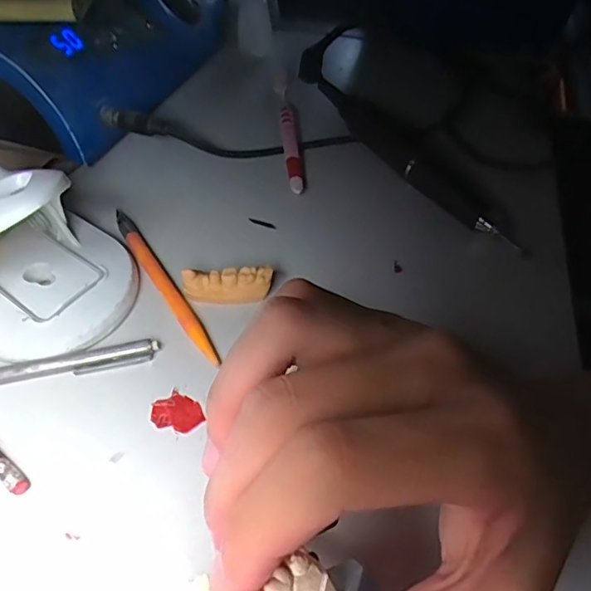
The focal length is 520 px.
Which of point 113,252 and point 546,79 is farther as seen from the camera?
point 546,79

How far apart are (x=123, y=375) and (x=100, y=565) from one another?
3.51 inches

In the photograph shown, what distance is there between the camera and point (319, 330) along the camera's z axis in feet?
0.468

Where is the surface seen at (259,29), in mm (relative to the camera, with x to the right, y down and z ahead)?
(-34, -249, 488)

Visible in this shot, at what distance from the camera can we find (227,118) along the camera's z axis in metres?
0.422

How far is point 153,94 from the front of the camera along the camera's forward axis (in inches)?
16.43

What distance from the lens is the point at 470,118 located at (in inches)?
17.10

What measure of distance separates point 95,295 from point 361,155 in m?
0.211

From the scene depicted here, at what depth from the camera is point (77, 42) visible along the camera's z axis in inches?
14.64

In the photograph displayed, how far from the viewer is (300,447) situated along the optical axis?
11.5 cm

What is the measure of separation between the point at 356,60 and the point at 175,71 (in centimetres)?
17.9

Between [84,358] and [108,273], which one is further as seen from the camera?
[108,273]

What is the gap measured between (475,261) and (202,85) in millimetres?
278

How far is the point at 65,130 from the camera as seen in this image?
0.356m

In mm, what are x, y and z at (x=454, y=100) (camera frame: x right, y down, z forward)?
(133, -163, 437)

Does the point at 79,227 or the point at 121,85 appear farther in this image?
the point at 121,85

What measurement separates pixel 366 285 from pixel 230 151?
0.158 m

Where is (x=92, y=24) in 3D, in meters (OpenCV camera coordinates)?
(-0.153, -0.204, 0.394)

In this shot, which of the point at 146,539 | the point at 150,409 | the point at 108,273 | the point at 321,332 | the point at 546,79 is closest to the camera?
the point at 321,332

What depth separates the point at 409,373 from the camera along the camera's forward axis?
0.137 metres

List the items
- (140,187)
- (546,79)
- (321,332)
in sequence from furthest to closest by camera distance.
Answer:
(546,79), (140,187), (321,332)

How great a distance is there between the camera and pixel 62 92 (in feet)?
1.149

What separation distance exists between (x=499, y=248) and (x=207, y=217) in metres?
0.188
